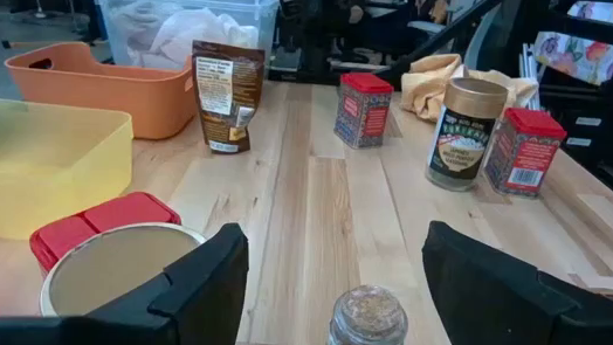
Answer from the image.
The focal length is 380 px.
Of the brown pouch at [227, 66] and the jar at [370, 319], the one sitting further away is the brown pouch.
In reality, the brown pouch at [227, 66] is 76 mm wide.
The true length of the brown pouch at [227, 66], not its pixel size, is 121 mm.
